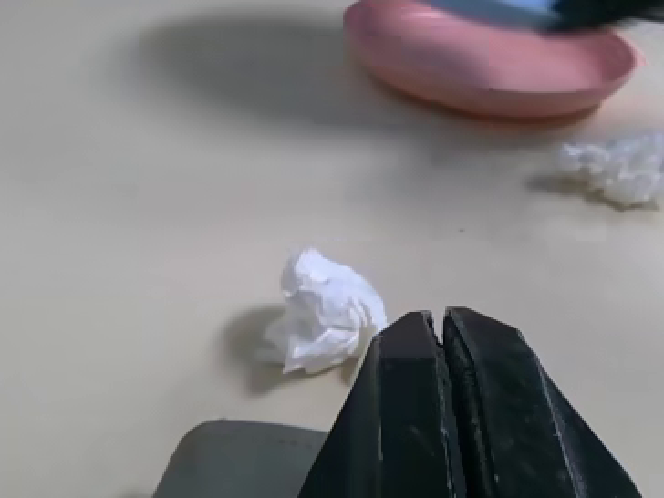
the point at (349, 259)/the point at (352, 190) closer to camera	The point at (349, 259).
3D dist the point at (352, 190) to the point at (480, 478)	28 cm.
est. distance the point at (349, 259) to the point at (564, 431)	23 cm.
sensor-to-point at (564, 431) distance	7 cm.
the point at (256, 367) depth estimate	24 cm.
